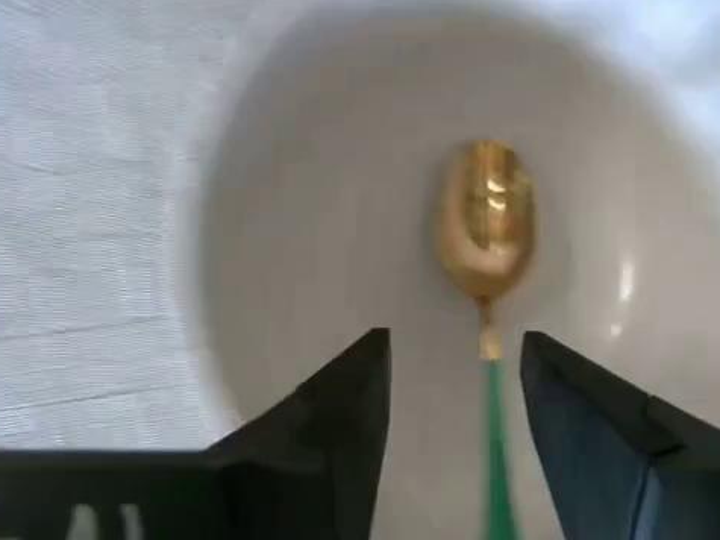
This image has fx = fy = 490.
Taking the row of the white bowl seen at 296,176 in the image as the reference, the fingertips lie below it.
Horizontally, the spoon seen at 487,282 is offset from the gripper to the right.
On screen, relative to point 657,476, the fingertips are higher.
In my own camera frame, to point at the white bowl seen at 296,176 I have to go up.
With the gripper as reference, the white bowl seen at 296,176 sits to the left.
